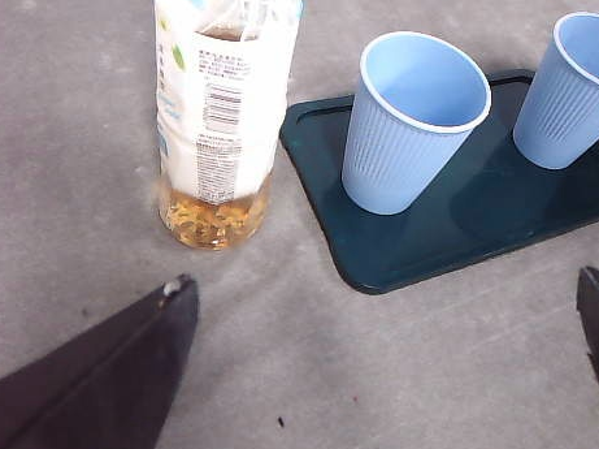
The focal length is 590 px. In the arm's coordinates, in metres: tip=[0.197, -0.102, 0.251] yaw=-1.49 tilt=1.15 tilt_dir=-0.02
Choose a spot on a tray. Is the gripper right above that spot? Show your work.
Tray: at (485, 212)
Where the gripper would land: below the picture
Error right in the picture ≈ 0.122 m
Error up in the picture ≈ 0.208 m
Picture right, in the arm's axes = (cos(yaw), sin(yaw)) = (cos(-1.49), sin(-1.49)) = (0.081, -0.997)
Picture up, in the arm's axes = (-sin(yaw), cos(yaw)) = (0.997, 0.081)
Move = error right × picture right + error up × picture up = 0.122 × (0.081, -0.997) + 0.208 × (0.997, 0.081) = (0.217, -0.105) m
New position = tip + move = (0.197, -0.102) + (0.217, -0.105) = (0.414, -0.207) m
Distance to move = √(0.217² + (-0.105)²) = 0.241 m
Lined up (within 0.02 m)? 0.241 ≥ 0.02, so no
